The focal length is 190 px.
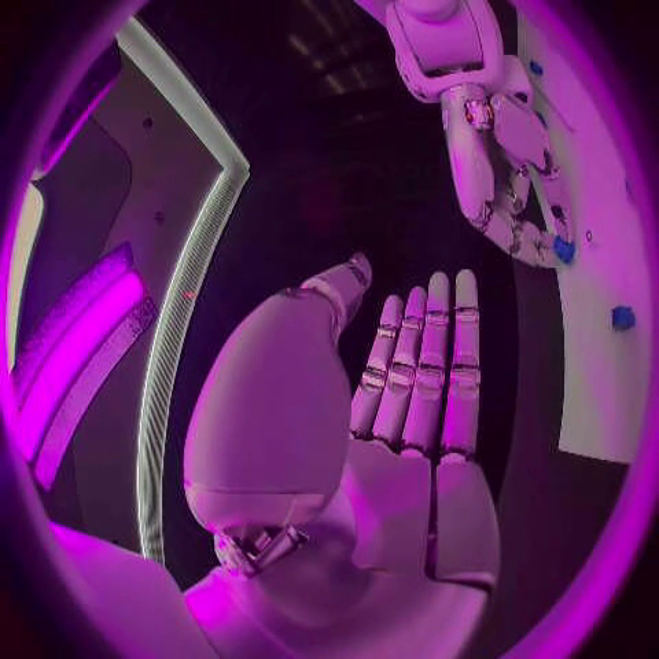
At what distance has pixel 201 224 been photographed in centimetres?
138.9

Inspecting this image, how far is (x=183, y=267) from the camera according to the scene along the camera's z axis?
4.399ft

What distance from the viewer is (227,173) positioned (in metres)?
1.47
